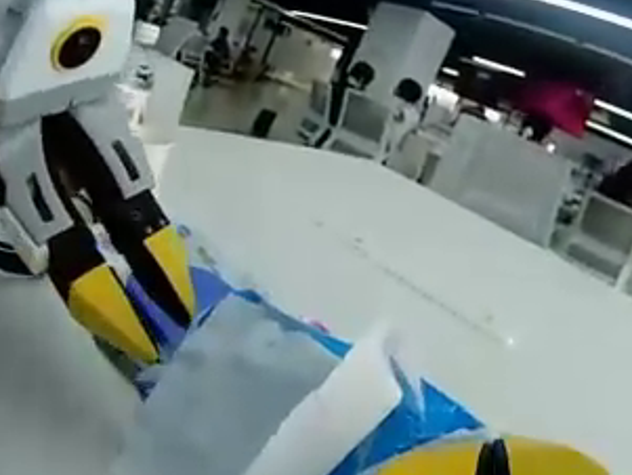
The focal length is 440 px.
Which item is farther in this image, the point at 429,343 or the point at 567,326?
the point at 567,326

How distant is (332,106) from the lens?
3.40 metres

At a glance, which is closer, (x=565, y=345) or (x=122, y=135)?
(x=122, y=135)

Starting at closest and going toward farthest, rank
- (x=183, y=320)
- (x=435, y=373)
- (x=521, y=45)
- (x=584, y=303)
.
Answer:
(x=183, y=320), (x=435, y=373), (x=584, y=303), (x=521, y=45)

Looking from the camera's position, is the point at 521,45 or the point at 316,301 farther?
the point at 521,45

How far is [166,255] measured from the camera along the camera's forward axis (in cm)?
22.1

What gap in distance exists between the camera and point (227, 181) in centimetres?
65.4

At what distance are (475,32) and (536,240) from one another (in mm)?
4682

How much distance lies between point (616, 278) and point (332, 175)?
2.19 m

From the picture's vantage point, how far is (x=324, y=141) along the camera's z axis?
11.091ft

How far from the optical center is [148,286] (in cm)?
21.8

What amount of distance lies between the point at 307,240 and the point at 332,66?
5.19m

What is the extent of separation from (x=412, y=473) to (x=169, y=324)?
0.511ft

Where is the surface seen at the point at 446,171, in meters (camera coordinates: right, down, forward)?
(0.458, -0.237, 1.523)

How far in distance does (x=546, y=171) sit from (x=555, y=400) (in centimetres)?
129.6

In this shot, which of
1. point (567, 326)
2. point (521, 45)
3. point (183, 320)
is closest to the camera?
point (183, 320)

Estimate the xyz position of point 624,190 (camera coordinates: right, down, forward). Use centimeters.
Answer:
(183.4, -30.2, 220.6)

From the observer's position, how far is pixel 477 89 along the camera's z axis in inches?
138.33

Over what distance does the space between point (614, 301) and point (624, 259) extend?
6.358ft

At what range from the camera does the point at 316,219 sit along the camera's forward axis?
0.62 metres

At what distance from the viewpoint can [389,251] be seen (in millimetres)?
598

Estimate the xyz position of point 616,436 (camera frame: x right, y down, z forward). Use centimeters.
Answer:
(24.4, 17.9, 29.2)

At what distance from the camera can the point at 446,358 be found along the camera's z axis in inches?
14.52
